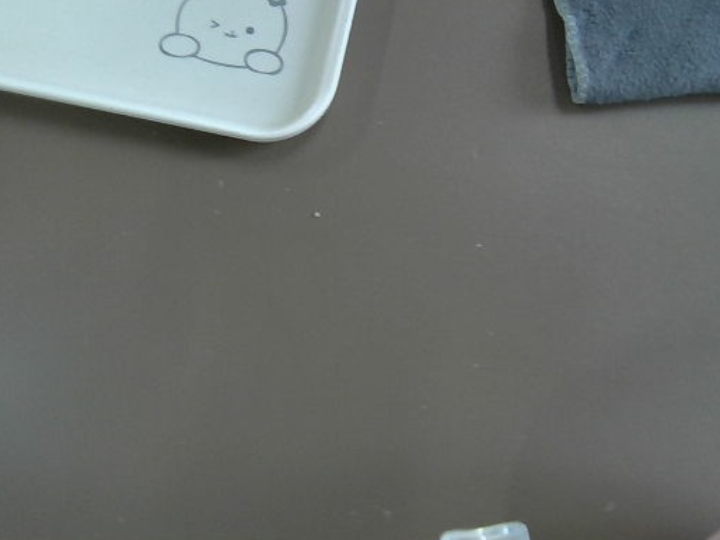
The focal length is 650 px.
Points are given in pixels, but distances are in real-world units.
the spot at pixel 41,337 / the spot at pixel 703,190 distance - 317 mm.
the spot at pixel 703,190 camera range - 300 mm.
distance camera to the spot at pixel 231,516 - 288 mm.
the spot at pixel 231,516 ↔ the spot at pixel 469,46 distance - 247 mm.
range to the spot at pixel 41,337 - 305 mm.
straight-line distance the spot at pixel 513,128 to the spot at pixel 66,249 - 220 mm.
